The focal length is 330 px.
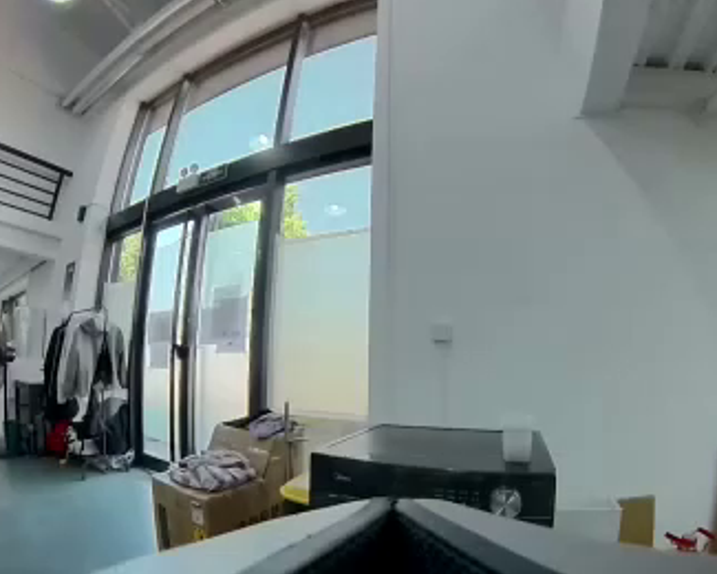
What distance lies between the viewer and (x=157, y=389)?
2.706m

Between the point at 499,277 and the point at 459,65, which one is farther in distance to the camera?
the point at 459,65

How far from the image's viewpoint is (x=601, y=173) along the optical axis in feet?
4.669

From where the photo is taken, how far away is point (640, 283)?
1241mm

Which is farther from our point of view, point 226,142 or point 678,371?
point 226,142

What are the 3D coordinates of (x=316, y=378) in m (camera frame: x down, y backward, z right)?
(0.586, -2.088, -0.277)

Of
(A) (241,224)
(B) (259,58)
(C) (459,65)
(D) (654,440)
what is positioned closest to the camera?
(D) (654,440)

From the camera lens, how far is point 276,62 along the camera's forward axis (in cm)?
315.8

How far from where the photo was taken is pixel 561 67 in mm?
1627

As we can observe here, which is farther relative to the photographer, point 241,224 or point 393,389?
point 241,224

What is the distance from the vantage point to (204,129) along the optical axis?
10.961 ft

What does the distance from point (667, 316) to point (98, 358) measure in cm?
403.4

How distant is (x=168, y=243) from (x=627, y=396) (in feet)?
12.043

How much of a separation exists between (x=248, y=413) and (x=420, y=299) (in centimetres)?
149.4

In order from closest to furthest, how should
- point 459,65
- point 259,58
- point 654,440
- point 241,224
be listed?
point 654,440
point 459,65
point 241,224
point 259,58

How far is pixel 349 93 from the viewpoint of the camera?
2593mm

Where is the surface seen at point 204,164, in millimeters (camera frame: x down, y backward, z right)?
(-1229, -3148, -1514)

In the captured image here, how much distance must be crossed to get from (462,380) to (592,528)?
33.79 inches

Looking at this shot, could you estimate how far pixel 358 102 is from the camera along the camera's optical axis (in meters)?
2.518

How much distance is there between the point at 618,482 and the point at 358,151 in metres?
2.502

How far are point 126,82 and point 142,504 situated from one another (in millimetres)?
4984

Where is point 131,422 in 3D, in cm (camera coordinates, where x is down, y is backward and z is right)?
(121.4, -271.3, -220.5)

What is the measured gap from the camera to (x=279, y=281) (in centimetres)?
238.4
